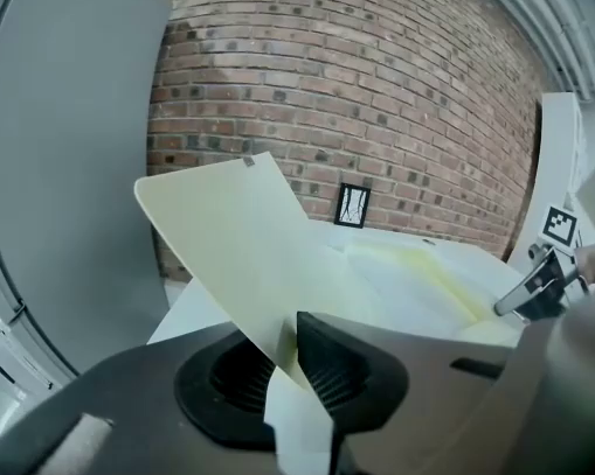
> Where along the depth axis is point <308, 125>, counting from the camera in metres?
approximately 0.520 meters
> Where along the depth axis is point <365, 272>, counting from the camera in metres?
approximately 0.354 meters
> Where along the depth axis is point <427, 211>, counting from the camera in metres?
approximately 0.688 meters
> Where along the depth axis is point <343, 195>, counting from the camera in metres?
approximately 0.610 meters
